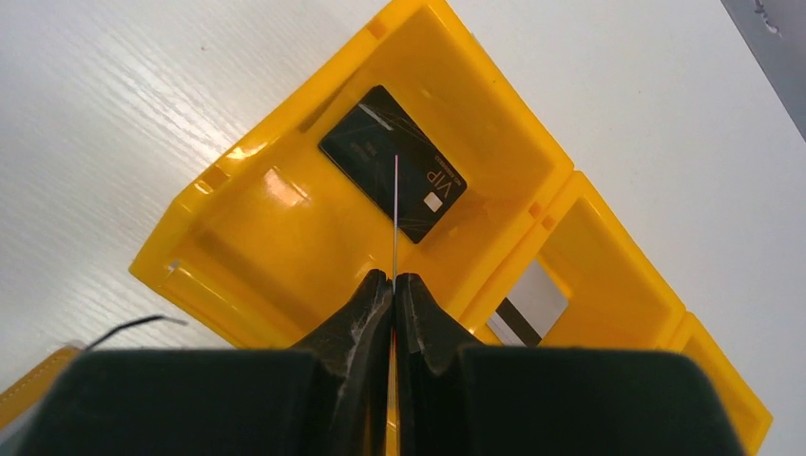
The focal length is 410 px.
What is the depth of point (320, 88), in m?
0.16
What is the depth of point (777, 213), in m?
0.41
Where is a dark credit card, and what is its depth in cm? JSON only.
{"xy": [376, 133], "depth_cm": 24.5}
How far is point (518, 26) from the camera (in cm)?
28.9
